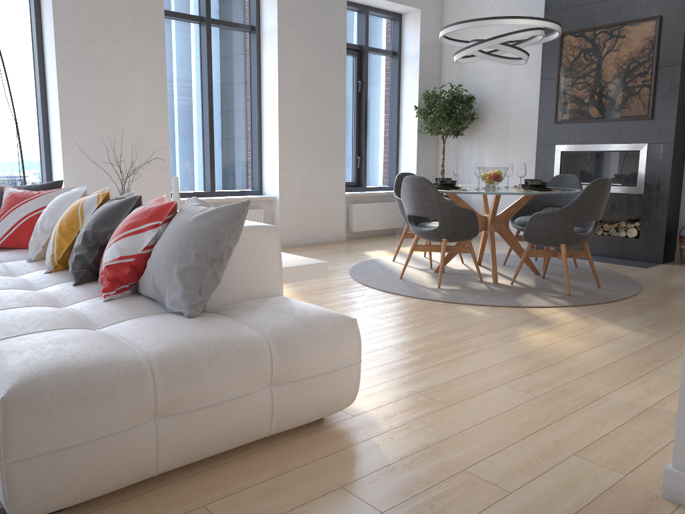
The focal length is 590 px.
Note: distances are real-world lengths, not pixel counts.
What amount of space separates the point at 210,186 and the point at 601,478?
5.40m

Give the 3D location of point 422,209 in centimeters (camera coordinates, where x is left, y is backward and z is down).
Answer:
(-64, -473, -38)

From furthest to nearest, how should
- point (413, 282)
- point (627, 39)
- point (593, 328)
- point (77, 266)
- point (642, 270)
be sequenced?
point (627, 39), point (642, 270), point (413, 282), point (593, 328), point (77, 266)

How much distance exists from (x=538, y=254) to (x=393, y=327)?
1778 mm

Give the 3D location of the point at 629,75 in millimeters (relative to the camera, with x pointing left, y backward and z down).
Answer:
(-2924, -6051, -1846)

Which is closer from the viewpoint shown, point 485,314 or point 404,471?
point 404,471

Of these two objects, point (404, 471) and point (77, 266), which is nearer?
point (404, 471)

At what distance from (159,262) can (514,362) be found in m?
1.80

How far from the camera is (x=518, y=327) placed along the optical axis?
364cm

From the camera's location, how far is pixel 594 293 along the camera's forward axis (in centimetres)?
457

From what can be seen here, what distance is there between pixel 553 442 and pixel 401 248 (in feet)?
15.9

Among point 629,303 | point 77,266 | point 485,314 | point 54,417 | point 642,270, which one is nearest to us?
point 54,417

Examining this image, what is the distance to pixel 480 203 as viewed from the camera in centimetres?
798

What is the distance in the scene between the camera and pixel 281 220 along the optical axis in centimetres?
682

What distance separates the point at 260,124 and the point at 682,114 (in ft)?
14.5

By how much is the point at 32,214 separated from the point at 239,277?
6.57 feet

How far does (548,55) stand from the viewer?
6704 mm

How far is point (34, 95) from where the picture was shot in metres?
5.42

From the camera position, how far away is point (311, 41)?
678cm

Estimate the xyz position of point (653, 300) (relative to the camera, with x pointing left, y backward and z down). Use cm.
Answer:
(-231, -440, 32)

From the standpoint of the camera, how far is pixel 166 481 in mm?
1860

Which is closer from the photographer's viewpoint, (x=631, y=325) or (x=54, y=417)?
(x=54, y=417)

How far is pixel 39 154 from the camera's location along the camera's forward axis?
5509 millimetres
